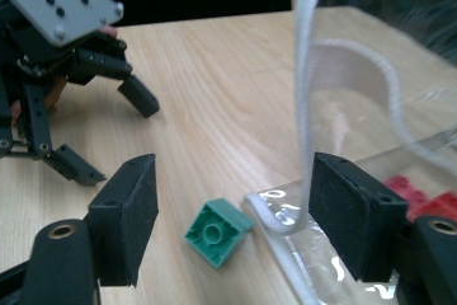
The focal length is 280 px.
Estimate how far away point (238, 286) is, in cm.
18.2
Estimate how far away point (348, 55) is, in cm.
12.7
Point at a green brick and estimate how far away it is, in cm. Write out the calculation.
Pixel: (218, 231)
Edge pixels: (198, 252), (234, 208)
Apparent size = √((234 - 198)² + (252 - 208)²) = 57 px
Physical size ≈ 3.9 cm
Depth = focal length × physical size / apparent size = 280 × 3.9 / 57 = 19.2 cm
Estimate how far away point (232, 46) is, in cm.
38.3
